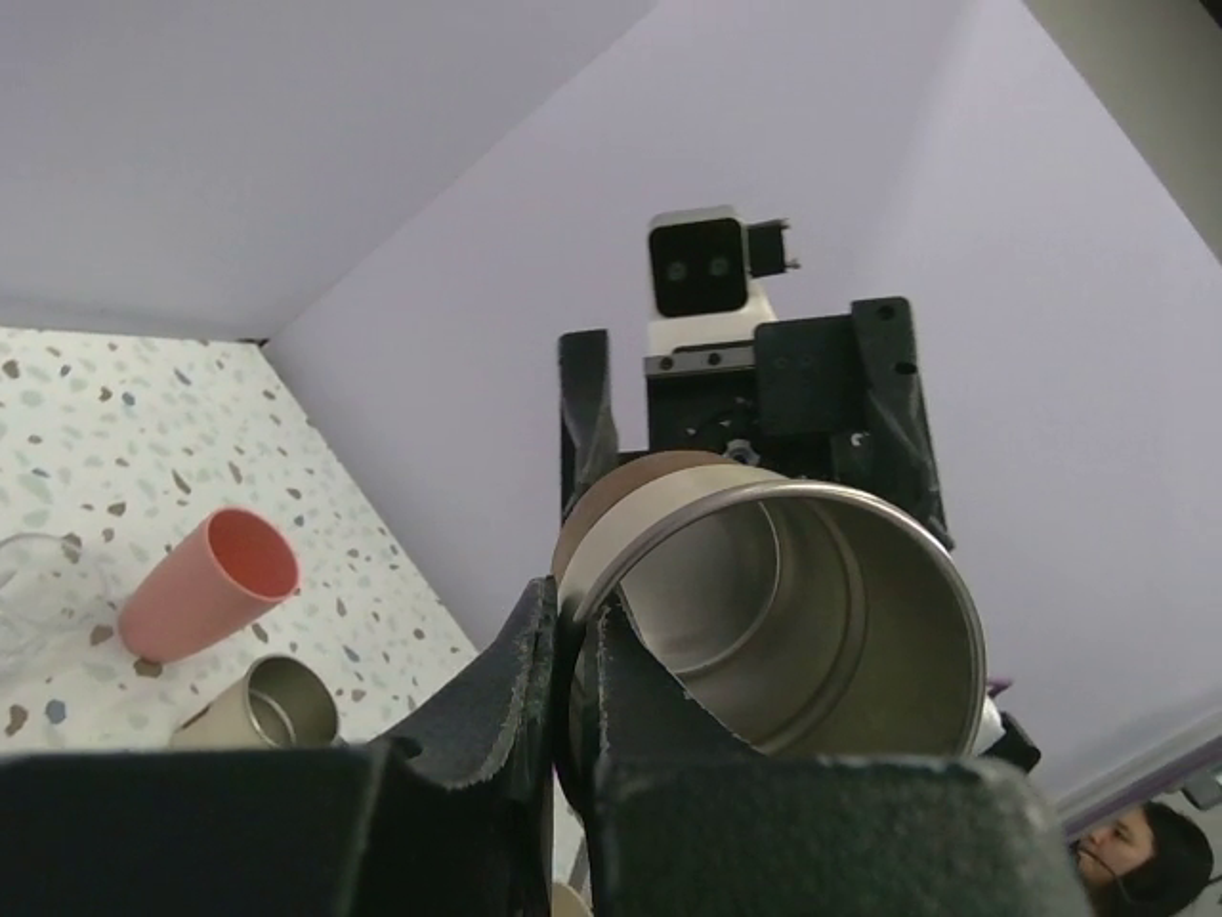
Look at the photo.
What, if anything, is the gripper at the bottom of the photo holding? It is pinching the rim of an open, empty metal cup.
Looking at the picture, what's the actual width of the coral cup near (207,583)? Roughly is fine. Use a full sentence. The breadth of the coral cup near (207,583) is about 7 cm.
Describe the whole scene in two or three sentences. A black gripper in the foreground holds a metal cup by its rim, while a second robot gripper with a camera mounted on it is behind the cup. To the left, a pink-red cup, a smaller metal-lined cup and a clear glass-like object sit on a white speckled surface, enclosed by pale lavender-grey walls. A dark-haired person is partly visible in the lower right corner.
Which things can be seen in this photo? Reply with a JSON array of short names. ["metal cup held by gripper", "pink-red cup", "smaller metal-lined cup", "clear glass-like object", "black gripper in foreground", "second robot gripper with camera", "speckled surface", "pale walls", "person"]
